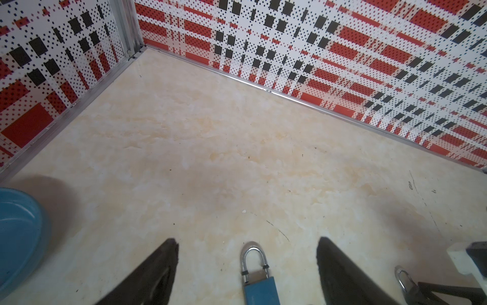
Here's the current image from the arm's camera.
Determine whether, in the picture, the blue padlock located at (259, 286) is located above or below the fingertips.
below

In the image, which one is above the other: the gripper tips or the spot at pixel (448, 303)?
the gripper tips

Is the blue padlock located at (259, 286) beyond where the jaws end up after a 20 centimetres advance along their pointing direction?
no

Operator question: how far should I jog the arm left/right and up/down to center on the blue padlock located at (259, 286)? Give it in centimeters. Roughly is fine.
right by 2 centimetres / down by 17 centimetres

